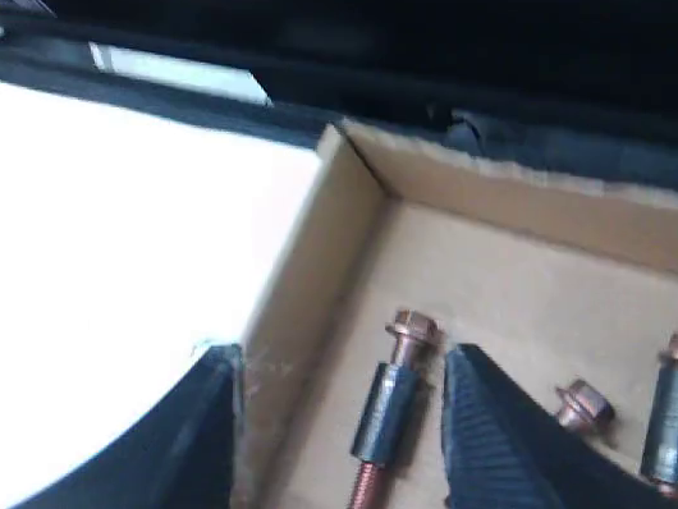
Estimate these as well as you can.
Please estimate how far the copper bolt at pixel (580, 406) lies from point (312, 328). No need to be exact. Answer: 0.11 m
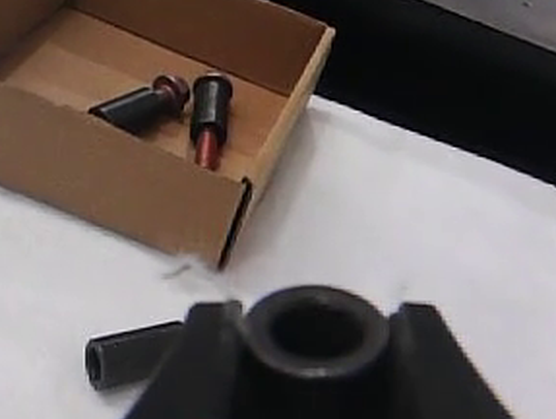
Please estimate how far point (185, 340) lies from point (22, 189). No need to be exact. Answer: 0.31 m
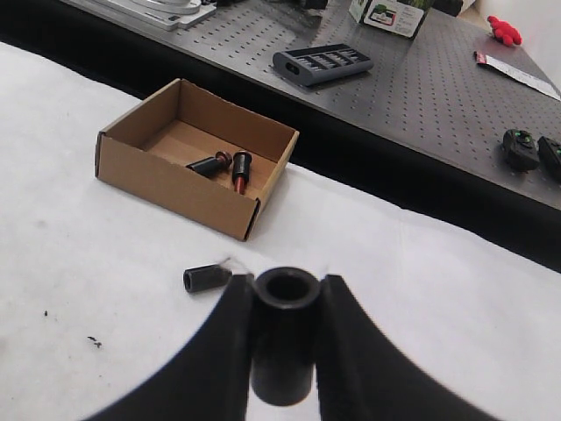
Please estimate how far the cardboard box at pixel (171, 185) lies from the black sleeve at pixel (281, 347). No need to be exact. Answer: 0.29 m
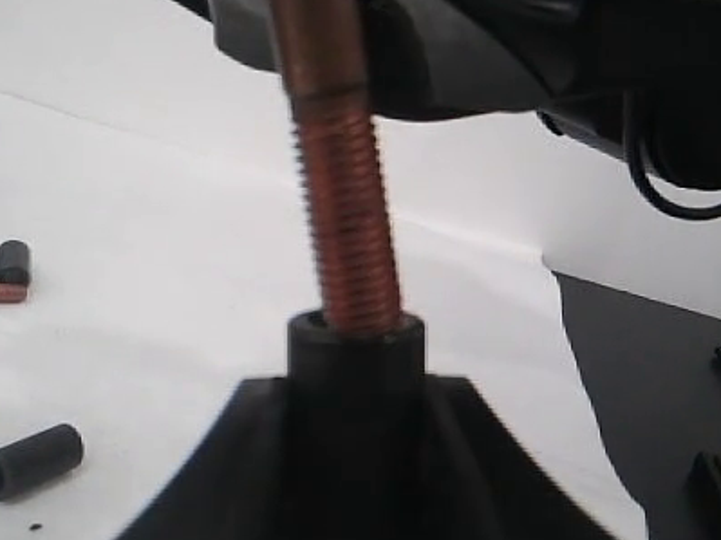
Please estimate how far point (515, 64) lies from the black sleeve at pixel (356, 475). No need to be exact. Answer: 0.08 m
